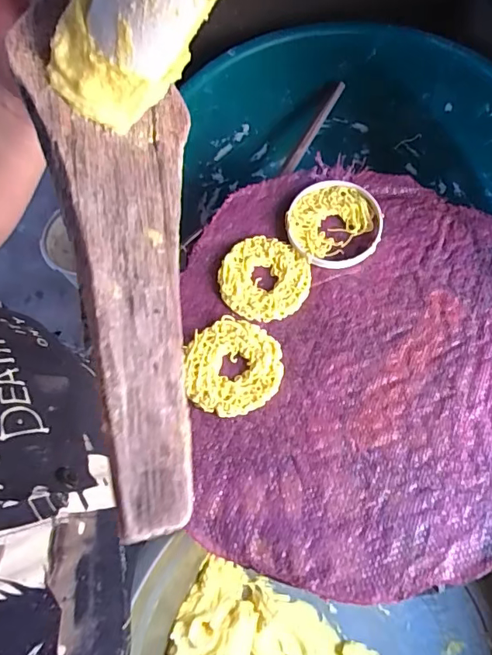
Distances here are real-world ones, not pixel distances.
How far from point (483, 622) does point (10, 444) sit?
47.2cm

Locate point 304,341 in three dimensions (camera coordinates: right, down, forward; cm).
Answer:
(5.0, 1.1, 40.5)

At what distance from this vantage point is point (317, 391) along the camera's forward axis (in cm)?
38.7

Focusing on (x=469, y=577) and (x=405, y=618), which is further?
(x=405, y=618)

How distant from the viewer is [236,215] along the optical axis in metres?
0.451

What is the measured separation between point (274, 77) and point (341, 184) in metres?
0.227

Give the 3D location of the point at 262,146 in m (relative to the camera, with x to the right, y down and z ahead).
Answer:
(0.024, -0.246, 0.647)

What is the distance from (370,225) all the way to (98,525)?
328mm

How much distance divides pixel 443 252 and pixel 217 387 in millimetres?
235

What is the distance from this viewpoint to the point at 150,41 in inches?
6.38

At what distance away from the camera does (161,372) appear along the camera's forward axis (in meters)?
0.157

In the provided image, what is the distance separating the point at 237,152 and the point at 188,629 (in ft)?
1.751

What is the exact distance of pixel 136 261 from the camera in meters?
0.168

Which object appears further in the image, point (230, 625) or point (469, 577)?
point (230, 625)

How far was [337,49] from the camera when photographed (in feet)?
1.843

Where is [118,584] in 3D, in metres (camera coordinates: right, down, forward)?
(-0.073, 0.148, 0.291)

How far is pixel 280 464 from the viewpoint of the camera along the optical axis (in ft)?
1.188

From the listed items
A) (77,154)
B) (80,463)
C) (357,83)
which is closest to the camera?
(77,154)

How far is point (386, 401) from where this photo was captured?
0.378m

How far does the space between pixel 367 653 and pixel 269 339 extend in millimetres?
324

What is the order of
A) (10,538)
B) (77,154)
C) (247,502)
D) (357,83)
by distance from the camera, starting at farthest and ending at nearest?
(357,83)
(247,502)
(10,538)
(77,154)

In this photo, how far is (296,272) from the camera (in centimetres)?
42.7

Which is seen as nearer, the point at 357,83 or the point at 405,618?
the point at 405,618
